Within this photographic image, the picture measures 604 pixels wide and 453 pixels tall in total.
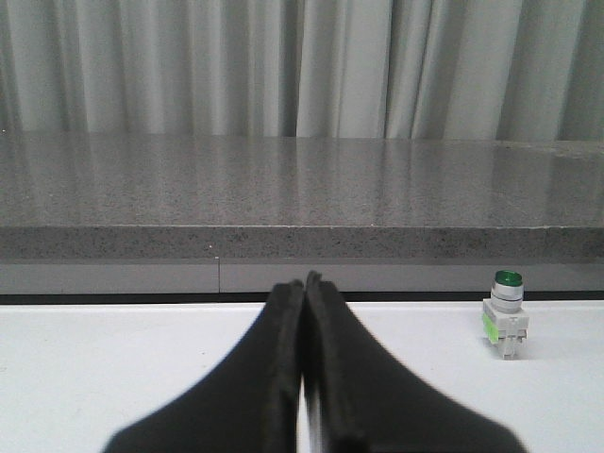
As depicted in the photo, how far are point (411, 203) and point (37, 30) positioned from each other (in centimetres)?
93.9

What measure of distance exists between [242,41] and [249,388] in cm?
110.7

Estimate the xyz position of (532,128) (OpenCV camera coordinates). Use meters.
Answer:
(0.591, -0.197, 1.199)

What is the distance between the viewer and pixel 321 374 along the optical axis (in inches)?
3.27

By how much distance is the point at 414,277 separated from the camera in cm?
54.8

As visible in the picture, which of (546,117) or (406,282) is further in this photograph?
(546,117)

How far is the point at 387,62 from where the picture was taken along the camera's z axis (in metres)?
1.090

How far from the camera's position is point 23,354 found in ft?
1.444

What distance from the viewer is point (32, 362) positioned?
16.86 inches

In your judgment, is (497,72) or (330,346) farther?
(497,72)

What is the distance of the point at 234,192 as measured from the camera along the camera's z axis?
2.108 ft

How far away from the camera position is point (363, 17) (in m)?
1.050

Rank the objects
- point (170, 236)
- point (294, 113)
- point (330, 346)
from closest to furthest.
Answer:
point (330, 346)
point (170, 236)
point (294, 113)

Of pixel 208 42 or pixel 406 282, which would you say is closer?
pixel 406 282

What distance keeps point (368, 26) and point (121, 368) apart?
89.6 cm

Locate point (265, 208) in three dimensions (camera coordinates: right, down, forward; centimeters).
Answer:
(-4.7, 0.3, 57.9)

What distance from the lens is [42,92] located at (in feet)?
3.571

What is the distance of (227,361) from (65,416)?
362 millimetres

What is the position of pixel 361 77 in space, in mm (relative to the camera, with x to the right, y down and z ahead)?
(140, -302, 1096)

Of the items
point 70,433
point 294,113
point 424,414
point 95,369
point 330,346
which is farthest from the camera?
point 294,113

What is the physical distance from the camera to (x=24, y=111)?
107.6cm

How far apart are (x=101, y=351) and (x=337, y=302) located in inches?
16.23

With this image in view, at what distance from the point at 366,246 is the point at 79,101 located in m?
0.883
